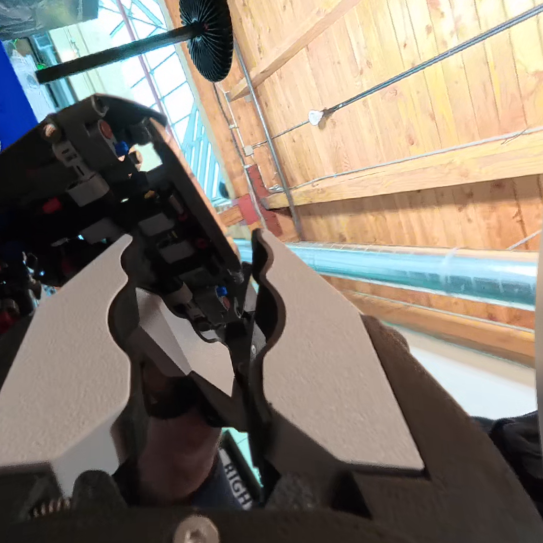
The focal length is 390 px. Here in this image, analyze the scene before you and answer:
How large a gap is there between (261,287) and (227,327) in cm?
15.2

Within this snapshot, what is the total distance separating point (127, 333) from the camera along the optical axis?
98 millimetres

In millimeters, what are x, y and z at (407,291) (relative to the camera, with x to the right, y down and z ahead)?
(1131, 175, 3674)

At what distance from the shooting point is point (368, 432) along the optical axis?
2.78 inches

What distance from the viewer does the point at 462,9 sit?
235.4 cm

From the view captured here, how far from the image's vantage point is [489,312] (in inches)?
122.26

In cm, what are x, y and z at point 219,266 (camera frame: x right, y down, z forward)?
(-2.4, -0.2, 16.4)

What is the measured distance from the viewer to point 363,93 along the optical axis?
10.183 feet

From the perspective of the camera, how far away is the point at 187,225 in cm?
14.8

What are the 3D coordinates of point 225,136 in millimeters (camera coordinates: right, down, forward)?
(-562, -1551, 4407)

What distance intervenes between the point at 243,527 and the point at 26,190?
138 millimetres

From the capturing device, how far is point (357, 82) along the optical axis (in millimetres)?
3144

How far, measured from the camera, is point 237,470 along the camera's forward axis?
0.50 meters

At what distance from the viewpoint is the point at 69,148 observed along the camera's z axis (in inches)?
4.75

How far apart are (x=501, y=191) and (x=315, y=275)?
291.5cm

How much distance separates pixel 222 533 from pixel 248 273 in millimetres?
163
